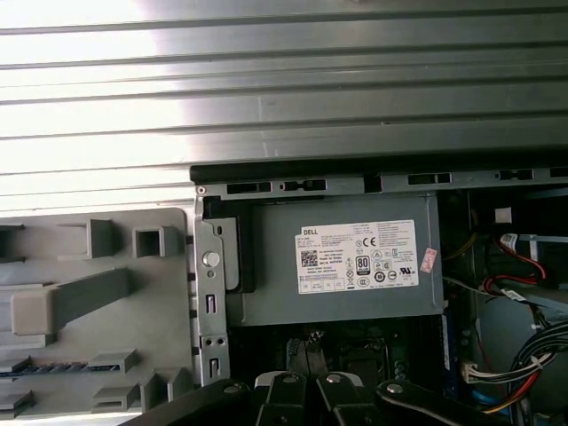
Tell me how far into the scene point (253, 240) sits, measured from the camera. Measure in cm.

Approximately 22.2 centimeters

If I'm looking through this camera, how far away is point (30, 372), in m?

Approximately 0.353 meters

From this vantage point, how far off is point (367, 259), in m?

Approximately 0.224 meters

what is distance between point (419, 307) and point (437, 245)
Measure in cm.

Approximately 4.2 centimeters

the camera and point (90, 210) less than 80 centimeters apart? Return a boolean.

True

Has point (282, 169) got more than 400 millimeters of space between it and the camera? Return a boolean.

False

